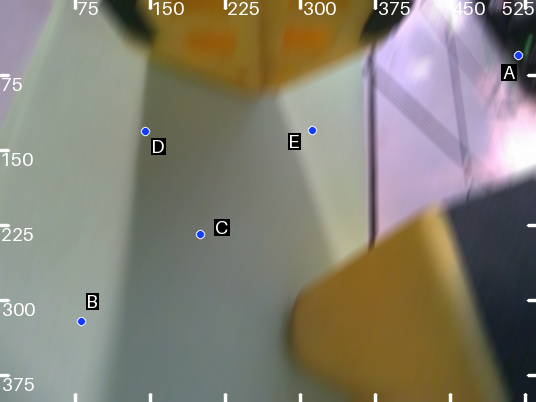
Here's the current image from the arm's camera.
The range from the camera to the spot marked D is 0.068 m.
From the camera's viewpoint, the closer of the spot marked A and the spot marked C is the spot marked C.
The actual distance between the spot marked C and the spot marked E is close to 0.054 m.
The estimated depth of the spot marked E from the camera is 0.106 m.
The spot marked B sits 0.054 m from the camera.
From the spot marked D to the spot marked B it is 0.037 m.
